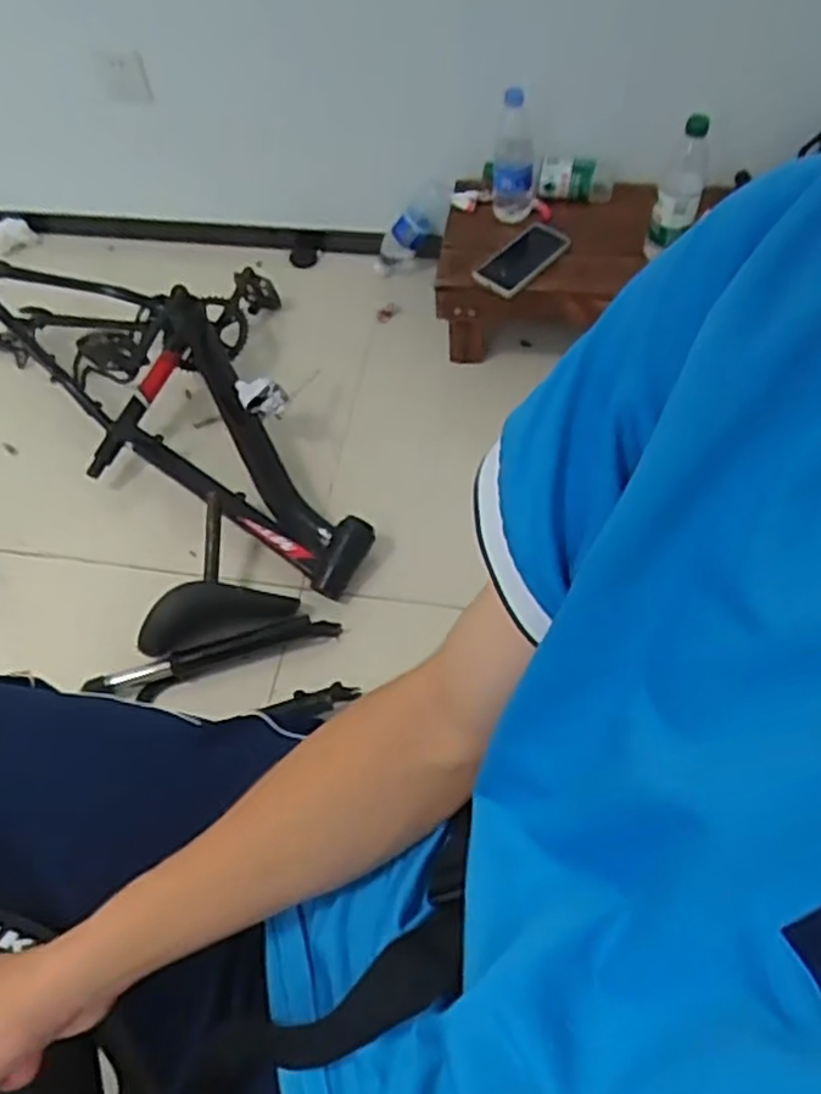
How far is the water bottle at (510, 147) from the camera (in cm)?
136.5
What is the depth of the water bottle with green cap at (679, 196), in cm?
125.8
